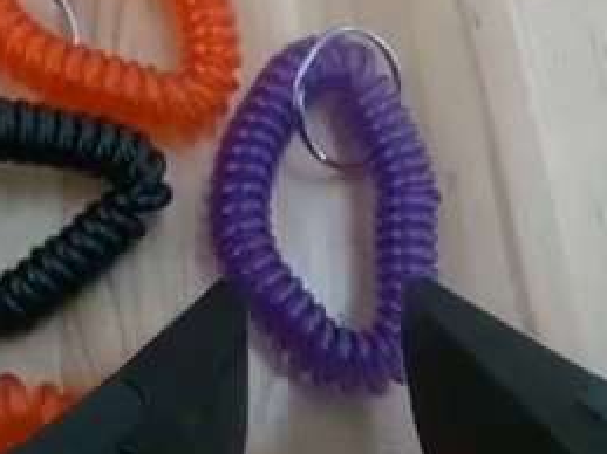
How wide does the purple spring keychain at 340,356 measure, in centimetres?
3.8 cm
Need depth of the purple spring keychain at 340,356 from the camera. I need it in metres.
0.115 m
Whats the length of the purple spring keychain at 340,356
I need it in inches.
2.2 in
